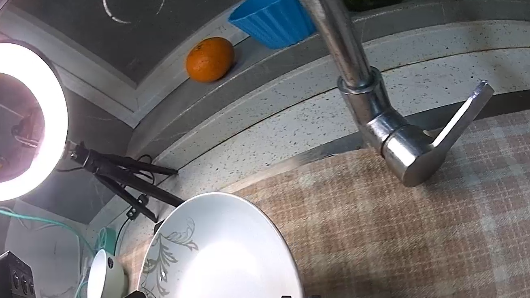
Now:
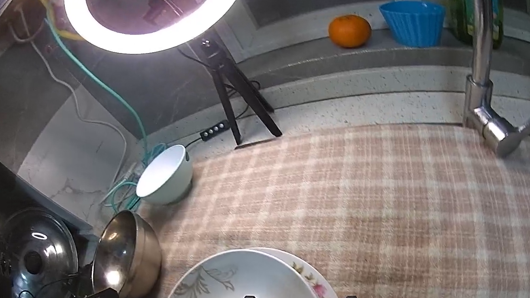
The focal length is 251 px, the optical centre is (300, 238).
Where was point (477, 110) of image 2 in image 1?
[371, 122]
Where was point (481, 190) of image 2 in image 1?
[388, 252]
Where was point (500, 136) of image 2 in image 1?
[407, 160]
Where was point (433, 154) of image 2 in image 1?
[320, 208]
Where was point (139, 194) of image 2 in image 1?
out of view
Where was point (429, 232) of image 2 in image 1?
out of view
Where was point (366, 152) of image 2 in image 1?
hidden
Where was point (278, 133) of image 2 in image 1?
[181, 205]
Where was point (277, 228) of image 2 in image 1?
out of view
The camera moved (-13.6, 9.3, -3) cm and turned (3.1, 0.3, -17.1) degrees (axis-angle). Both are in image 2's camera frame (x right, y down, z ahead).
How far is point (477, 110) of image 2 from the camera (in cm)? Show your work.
Match in image 1: (371, 122)
Lens distortion: too large to triangulate
Depth by eye ≈ 21.7 cm
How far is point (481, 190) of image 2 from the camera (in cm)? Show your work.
Match in image 1: (388, 252)
Lens distortion: too large to triangulate
Depth by eye ≈ 21.5 cm
